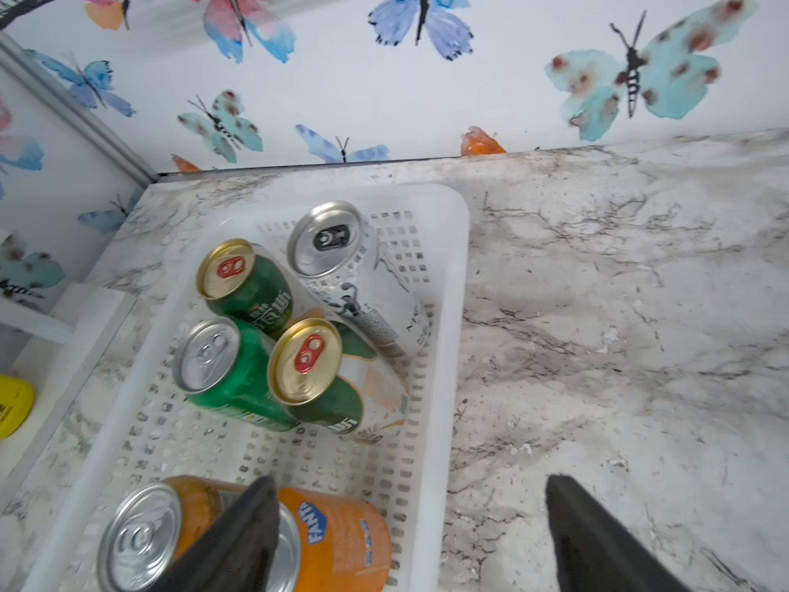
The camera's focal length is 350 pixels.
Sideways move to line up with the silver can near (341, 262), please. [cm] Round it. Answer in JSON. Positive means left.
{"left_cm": 4}
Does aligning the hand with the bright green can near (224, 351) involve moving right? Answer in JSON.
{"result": false}
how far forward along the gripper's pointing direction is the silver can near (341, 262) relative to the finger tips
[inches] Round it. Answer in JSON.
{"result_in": 5}
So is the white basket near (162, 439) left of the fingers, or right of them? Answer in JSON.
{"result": "left"}
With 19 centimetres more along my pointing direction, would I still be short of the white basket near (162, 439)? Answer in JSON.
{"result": false}
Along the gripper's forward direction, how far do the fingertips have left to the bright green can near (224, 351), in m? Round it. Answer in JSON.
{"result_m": 0.14}
